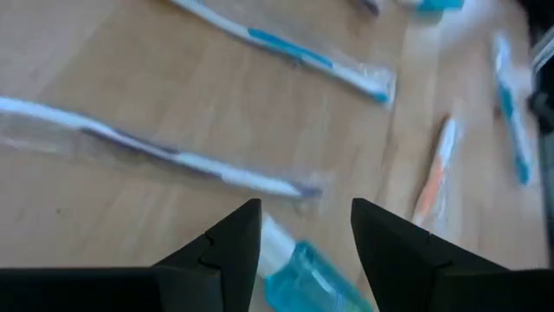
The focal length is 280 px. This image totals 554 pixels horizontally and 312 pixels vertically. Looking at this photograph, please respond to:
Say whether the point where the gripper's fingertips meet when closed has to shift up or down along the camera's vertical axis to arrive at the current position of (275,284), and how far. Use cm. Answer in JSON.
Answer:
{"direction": "down", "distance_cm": 4.3}

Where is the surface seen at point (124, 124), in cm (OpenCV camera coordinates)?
(-7.1, -1.6, 12.8)

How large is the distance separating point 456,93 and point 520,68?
0.183 meters

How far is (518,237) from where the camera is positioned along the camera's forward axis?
258 mm

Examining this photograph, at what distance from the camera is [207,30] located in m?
0.162

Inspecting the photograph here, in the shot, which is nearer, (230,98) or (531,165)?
(230,98)

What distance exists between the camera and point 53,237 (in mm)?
106

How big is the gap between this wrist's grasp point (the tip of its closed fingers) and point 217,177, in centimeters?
5.3

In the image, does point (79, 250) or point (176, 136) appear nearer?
point (79, 250)

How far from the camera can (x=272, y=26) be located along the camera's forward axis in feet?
0.611

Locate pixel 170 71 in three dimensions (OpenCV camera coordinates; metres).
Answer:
(-0.057, -0.045, 0.146)

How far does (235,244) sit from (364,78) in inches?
6.95

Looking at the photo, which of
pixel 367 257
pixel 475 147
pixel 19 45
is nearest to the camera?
pixel 367 257

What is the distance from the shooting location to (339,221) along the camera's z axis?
17.0 centimetres

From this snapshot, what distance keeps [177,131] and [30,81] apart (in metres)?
0.061

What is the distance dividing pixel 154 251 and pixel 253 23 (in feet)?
0.474

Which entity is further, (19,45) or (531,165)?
(531,165)

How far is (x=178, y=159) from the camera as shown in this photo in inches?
4.96

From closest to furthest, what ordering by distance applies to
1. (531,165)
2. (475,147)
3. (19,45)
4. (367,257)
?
(367,257) → (19,45) → (475,147) → (531,165)

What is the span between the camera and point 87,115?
0.122 meters

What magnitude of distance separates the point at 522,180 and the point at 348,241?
0.789 ft

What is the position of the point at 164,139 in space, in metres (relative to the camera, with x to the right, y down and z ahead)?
(-0.055, -0.010, 0.135)

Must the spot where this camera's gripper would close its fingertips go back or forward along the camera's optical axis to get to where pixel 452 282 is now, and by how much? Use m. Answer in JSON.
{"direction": "back", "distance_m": 0.056}

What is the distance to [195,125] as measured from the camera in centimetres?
14.4

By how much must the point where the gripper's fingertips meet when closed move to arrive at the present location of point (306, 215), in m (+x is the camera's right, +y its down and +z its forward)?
(0.006, 0.013, 0.051)

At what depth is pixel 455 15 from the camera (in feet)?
1.051

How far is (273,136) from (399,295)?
0.358 feet
